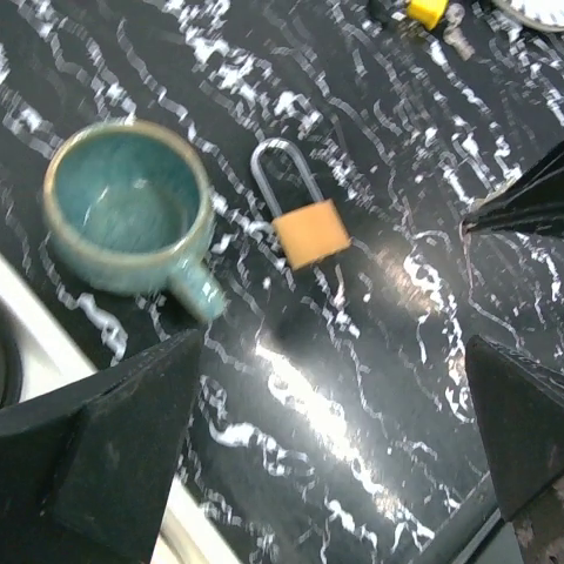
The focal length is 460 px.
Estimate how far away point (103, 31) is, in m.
0.380
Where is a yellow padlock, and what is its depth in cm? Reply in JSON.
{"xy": [310, 232], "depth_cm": 38.9}
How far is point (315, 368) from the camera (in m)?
0.382
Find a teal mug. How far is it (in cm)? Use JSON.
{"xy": [128, 210], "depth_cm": 34.7}
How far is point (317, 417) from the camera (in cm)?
37.5
